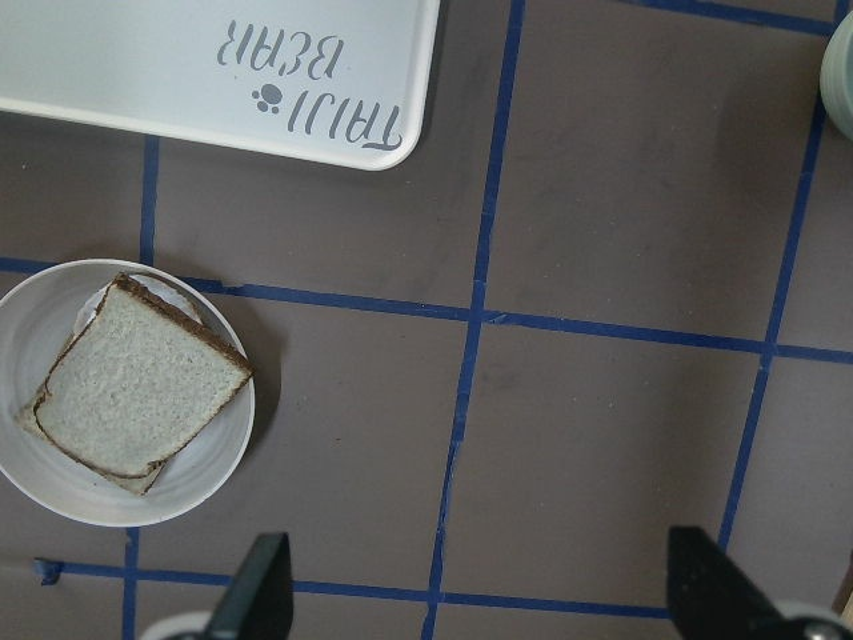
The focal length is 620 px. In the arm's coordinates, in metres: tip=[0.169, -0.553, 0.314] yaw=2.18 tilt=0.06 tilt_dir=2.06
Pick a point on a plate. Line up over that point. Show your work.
Plate: at (40, 310)
Going straight down, the gripper lands at: (419, 346)
Error right in the image ≈ -0.271 m
Error up in the image ≈ 0.037 m
Image right, in the arm's axes = (cos(yaw), sin(yaw)) = (cos(2.18), sin(2.18)) = (-0.572, 0.820)
Image up, in the arm's axes = (-sin(yaw), cos(yaw)) = (-0.820, -0.572)
Move = error right × image right + error up × image up = -0.271 × (-0.572, 0.820) + 0.037 × (-0.820, -0.572) = (0.125, -0.243) m
Goal = tip + move = (0.169, -0.553) + (0.125, -0.243) = (0.294, -0.796) m
Distance to move = √(0.125² + (-0.243)²) = 0.273 m
Lined up already (within 0.02 m)? 0.273 ≥ 0.02, so no
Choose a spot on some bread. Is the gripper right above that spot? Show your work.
Bread: at (147, 374)
Going straight down, the gripper lands at: (419, 346)
Error right in the image ≈ -0.188 m
Error up in the image ≈ -0.006 m
Image right, in the arm's axes = (cos(yaw), sin(yaw)) = (cos(2.18), sin(2.18)) = (-0.572, 0.820)
Image up, in the arm's axes = (-sin(yaw), cos(yaw)) = (-0.820, -0.572)
Move = error right × image right + error up × image up = -0.188 × (-0.572, 0.820) + (-0.006) × (-0.820, -0.572) = (0.112, -0.151) m
Goal = tip + move = (0.169, -0.553) + (0.112, -0.151) = (0.281, -0.704) m
Distance to move = √(0.112² + (-0.151)²) = 0.188 m
Lined up (within 0.02 m)? 0.188 ≥ 0.02, so no
